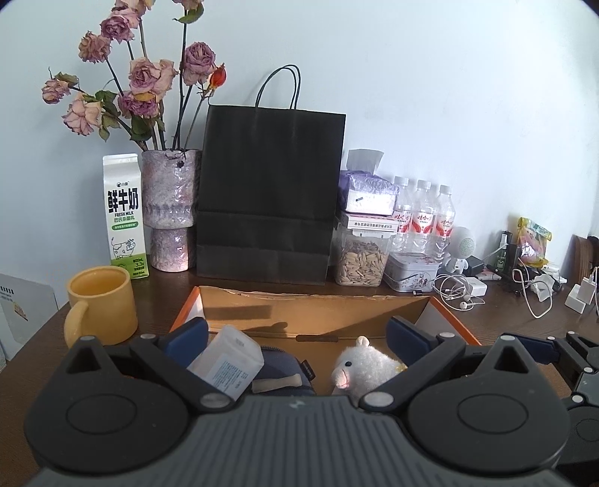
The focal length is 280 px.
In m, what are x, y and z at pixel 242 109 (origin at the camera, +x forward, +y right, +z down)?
(0.454, -0.100, -0.254)

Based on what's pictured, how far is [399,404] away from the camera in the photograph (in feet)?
0.18

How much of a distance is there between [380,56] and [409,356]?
653 mm

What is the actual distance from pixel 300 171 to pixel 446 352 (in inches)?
17.39

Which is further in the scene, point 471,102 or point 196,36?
point 471,102

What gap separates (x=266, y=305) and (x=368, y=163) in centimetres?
32.1

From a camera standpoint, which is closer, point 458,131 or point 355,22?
point 355,22

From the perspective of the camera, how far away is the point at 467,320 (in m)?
0.45

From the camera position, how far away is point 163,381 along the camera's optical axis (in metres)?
0.07

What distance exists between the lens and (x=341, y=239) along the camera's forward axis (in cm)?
52.5

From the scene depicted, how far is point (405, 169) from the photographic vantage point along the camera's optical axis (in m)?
0.60

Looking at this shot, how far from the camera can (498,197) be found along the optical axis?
64.2cm

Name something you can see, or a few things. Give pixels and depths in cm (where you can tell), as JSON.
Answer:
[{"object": "clear plastic case", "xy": [226, 361]}, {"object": "cardboard box", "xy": [310, 305], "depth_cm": 35.7}]

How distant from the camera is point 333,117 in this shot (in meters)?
0.45

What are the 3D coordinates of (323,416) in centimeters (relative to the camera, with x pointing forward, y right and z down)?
(5.3, 0.6, 3.6)

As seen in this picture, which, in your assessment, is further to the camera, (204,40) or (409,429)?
(204,40)

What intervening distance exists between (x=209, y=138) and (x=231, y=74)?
18.3 centimetres

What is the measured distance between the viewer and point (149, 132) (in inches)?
16.94
